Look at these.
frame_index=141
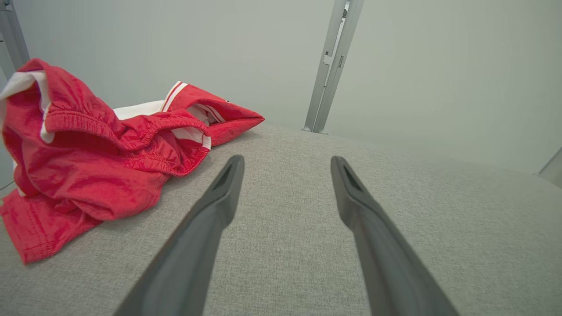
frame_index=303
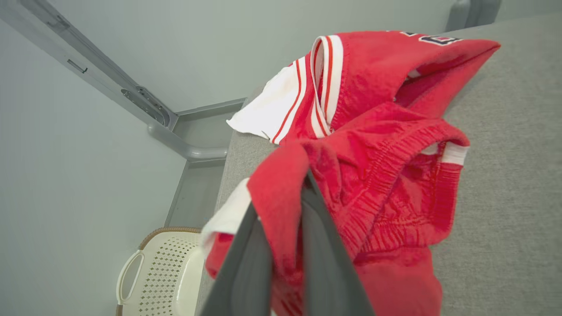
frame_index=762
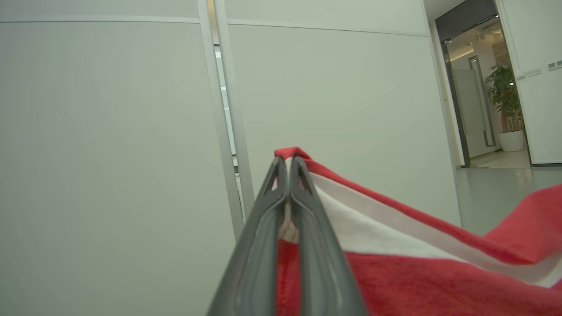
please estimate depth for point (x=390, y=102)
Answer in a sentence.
Point (x=390, y=102) has a depth from the camera of 97.0 centimeters.
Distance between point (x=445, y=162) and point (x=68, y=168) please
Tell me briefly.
Straight-line distance, point (x=445, y=162) to point (x=68, y=168): 144.3 centimeters.
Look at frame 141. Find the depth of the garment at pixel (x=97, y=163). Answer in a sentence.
The garment at pixel (x=97, y=163) sits 19.9 centimeters from the camera.
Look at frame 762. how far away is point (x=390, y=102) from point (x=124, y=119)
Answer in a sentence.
The estimated distance from point (x=390, y=102) to point (x=124, y=119) is 102.3 centimeters.
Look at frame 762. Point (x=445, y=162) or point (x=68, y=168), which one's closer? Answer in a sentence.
Checking point (x=68, y=168) against point (x=445, y=162), the one with less depth is point (x=68, y=168).
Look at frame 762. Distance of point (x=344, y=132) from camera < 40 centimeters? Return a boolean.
false
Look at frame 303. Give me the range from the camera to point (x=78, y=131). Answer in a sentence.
Point (x=78, y=131) is at a depth of 42.5 centimeters.
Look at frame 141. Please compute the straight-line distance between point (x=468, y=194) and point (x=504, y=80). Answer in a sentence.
Measured in 3D, the distance from point (x=468, y=194) to point (x=504, y=80) is 59.8 centimeters.
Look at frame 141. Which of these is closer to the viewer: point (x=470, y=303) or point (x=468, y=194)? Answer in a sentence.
Measured from the camera, the closer of point (x=470, y=303) and point (x=468, y=194) is point (x=470, y=303).
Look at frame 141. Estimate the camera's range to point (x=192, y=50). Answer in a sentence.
The estimated depth of point (x=192, y=50) from the camera is 67.1 centimeters.
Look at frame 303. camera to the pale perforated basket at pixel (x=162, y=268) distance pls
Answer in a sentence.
Relative to the camera, the pale perforated basket at pixel (x=162, y=268) sits at a depth of 56.0 centimeters.
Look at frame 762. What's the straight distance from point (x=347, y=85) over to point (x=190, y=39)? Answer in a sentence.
The segment joining point (x=347, y=85) and point (x=190, y=39) has a length of 62.0 centimeters.
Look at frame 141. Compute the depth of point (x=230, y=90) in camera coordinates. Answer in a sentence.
The estimated depth of point (x=230, y=90) from the camera is 73.3 centimeters.
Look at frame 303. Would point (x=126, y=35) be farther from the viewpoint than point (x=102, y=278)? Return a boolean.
true
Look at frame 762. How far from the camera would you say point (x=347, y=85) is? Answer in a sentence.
Looking through the camera, point (x=347, y=85) is about 90.6 centimeters away.
